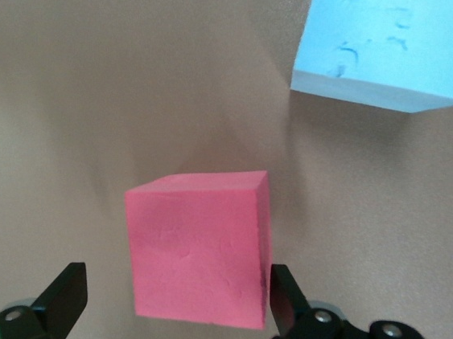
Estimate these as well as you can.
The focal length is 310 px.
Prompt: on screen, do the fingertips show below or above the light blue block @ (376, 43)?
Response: below

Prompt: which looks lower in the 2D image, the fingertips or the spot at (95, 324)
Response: the spot at (95, 324)

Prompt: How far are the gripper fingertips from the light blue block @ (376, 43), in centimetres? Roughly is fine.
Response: 14 centimetres

